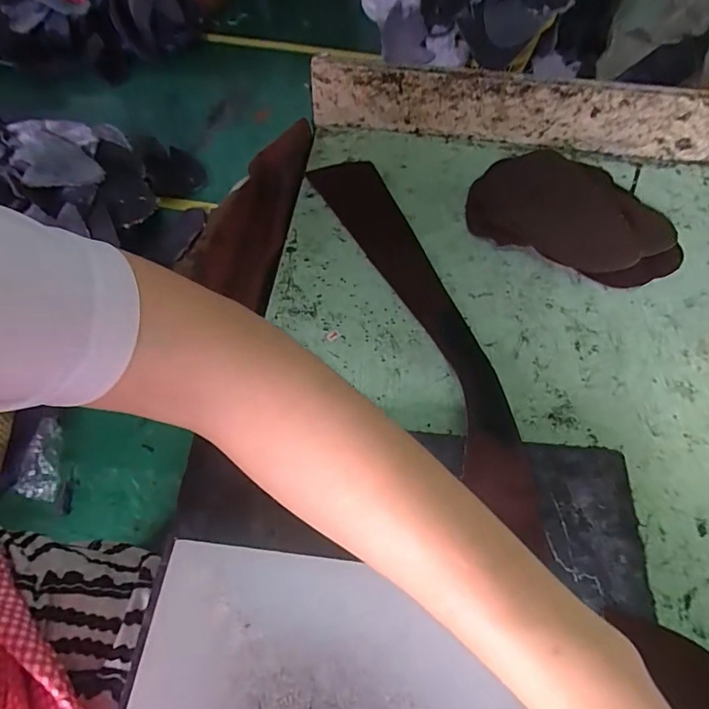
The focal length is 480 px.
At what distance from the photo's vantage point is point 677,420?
0.37m

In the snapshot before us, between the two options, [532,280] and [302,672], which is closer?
[302,672]

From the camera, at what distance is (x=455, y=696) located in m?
0.23

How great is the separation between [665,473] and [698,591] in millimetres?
78

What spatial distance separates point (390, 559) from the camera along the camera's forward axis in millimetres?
186

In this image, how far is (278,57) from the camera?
2073 mm

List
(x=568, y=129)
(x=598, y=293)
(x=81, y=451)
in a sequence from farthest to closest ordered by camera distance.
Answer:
(x=81, y=451) → (x=568, y=129) → (x=598, y=293)

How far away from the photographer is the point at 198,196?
162.2 centimetres

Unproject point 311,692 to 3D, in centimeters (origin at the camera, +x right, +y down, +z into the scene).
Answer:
(-2.1, 16.5, 23.2)

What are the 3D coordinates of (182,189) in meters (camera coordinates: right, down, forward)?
(-0.563, -0.541, 1.561)

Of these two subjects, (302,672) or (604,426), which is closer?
(302,672)

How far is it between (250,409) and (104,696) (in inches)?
10.74

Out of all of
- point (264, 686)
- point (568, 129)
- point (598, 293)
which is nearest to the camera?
point (264, 686)

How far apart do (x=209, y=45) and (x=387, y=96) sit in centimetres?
204.2

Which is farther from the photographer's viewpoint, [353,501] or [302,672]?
[302,672]

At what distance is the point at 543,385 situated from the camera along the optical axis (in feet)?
1.27

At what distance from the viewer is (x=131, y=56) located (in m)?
1.96

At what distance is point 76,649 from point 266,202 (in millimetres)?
412

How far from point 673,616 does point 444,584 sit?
0.23 meters

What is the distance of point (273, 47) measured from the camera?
209.5 cm

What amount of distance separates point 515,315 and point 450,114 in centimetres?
26.1

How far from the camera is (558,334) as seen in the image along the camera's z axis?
16.20 inches

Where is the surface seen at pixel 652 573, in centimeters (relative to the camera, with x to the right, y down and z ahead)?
(19.8, 14.5, 31.6)
